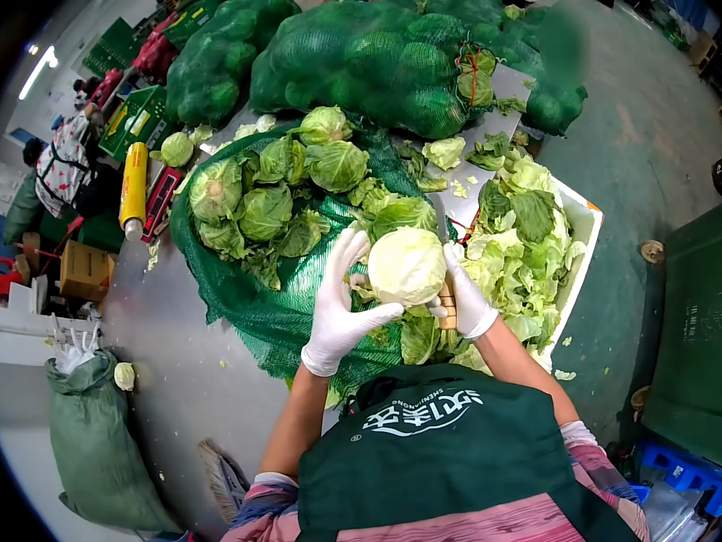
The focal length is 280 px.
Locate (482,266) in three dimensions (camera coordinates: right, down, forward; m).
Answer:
(0.262, -0.010, 0.561)

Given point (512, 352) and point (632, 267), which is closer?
point (512, 352)

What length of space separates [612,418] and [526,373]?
1644 millimetres

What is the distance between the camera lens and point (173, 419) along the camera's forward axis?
700 millimetres

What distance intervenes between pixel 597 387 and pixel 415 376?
145.5 cm

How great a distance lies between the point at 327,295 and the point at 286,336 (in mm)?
265

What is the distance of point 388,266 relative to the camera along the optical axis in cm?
33.0

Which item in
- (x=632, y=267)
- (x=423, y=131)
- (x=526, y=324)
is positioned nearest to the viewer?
(x=423, y=131)

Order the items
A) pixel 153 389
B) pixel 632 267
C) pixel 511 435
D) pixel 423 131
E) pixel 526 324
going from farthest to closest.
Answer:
pixel 632 267 → pixel 153 389 → pixel 526 324 → pixel 423 131 → pixel 511 435

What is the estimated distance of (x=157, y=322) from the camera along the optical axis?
77.5cm

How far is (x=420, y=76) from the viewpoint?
0.479 meters

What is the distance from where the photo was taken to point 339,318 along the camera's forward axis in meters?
0.313

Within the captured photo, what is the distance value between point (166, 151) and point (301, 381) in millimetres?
1019

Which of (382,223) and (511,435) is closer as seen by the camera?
(511,435)

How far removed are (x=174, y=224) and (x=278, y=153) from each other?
1.214 ft

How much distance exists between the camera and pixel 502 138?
596mm

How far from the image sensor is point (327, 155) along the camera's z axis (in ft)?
1.876

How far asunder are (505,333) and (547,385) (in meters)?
0.102

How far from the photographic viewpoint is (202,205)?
0.533m

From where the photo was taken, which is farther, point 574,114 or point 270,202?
point 574,114

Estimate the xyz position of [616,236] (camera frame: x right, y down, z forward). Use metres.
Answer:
(1.576, -0.227, 1.161)

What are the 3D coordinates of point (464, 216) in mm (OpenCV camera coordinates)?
(240, -128, 605)

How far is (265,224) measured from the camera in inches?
23.92
